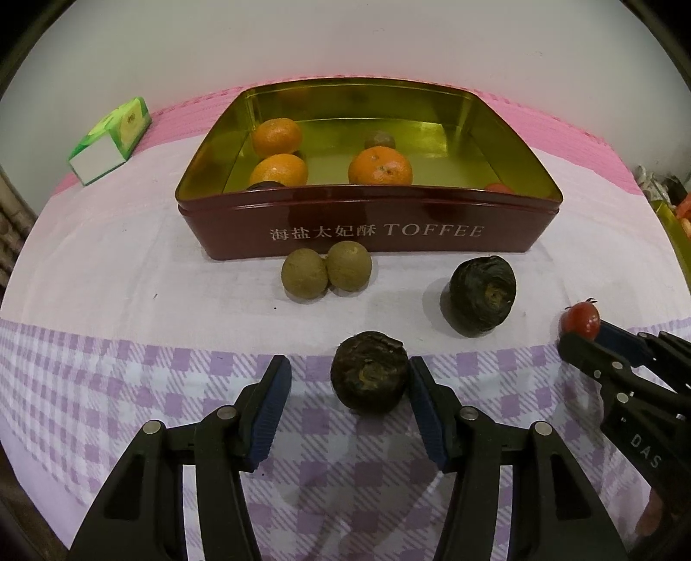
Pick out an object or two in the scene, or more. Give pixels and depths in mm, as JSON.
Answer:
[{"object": "dark shrivelled fruit", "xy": [369, 374], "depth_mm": 104}]

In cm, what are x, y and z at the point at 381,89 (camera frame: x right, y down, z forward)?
(3.3, -19.9, 20.5)

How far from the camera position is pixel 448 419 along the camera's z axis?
0.074 m

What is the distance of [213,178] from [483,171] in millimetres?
226

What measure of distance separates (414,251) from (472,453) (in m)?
0.122

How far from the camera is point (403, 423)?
4.44 inches

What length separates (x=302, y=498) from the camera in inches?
3.73

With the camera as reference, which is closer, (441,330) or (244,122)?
(441,330)

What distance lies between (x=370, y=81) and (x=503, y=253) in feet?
0.655

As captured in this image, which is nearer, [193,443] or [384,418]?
[193,443]

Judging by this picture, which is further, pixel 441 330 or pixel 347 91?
pixel 347 91

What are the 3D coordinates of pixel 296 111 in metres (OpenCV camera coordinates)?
(-0.052, -0.184, 0.223)

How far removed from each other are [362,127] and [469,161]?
0.110m

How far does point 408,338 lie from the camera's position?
133mm

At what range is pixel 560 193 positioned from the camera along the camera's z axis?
0.122 m

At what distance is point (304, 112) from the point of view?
0.740ft

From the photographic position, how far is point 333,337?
13.3cm

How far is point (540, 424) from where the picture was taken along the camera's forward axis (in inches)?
2.42
